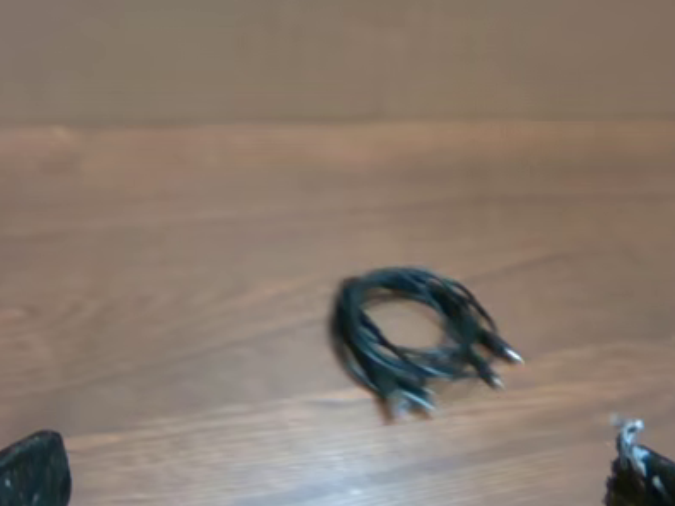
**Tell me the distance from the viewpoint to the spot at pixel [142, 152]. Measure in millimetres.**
619 mm

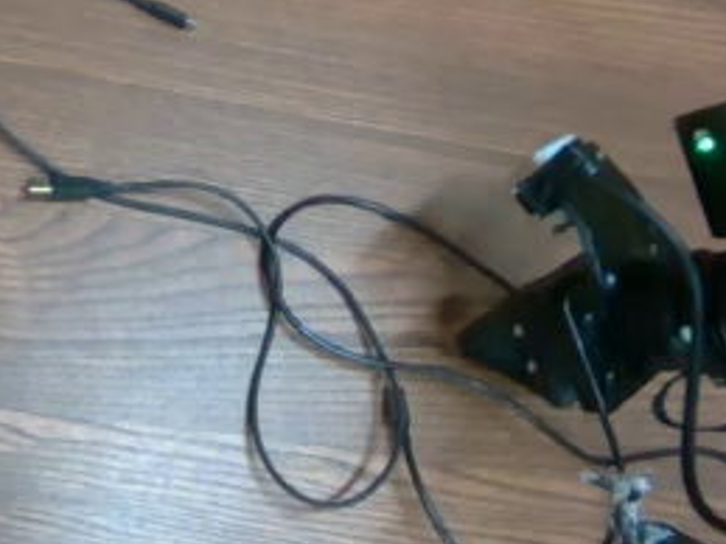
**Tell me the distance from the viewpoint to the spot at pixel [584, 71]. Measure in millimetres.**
703 mm

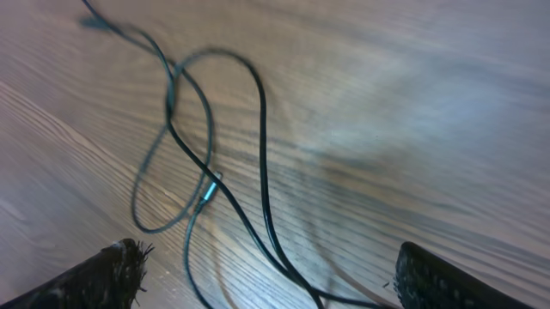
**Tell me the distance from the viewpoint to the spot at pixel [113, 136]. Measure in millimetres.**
327 mm

